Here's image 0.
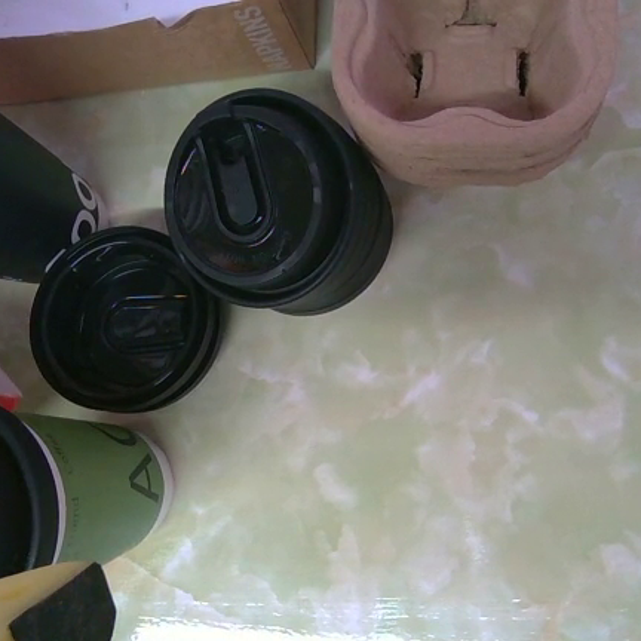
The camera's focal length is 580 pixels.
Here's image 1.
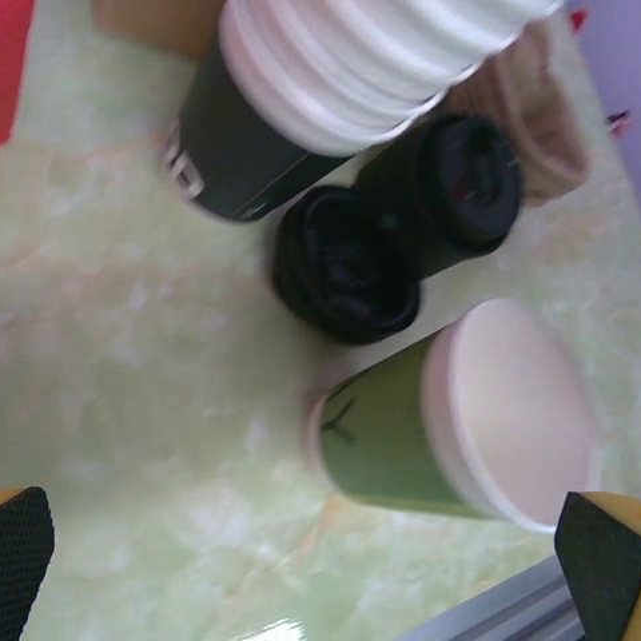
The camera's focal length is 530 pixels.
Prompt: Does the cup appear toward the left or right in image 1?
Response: right

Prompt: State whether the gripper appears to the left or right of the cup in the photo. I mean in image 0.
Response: right

